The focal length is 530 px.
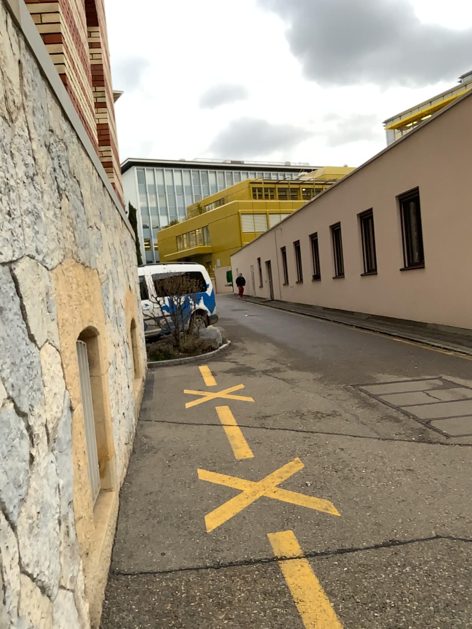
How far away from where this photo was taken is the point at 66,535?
1834mm

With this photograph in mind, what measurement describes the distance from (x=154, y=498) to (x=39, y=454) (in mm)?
1955

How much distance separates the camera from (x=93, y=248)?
350 cm

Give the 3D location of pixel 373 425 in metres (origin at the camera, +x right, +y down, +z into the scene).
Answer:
(1.25, 1.06, 4.74)

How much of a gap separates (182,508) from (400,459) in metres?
1.69

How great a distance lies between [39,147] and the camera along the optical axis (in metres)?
1.94

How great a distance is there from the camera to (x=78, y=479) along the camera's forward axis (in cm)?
226

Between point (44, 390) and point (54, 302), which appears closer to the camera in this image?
point (44, 390)

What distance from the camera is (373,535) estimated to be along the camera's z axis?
9.30 feet

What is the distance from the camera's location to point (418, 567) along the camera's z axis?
2520 millimetres

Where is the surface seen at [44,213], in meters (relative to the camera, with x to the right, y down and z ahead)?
(-0.71, -0.35, 1.95)

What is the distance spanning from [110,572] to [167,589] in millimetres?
329

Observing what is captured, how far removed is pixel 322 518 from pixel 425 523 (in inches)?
22.5

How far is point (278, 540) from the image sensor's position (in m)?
2.77

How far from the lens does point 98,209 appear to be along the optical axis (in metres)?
3.85

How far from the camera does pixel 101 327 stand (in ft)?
11.1

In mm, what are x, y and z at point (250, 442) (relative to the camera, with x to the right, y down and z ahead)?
(135, 1152, 4488)

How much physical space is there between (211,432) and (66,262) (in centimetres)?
294

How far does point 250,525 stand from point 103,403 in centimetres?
116
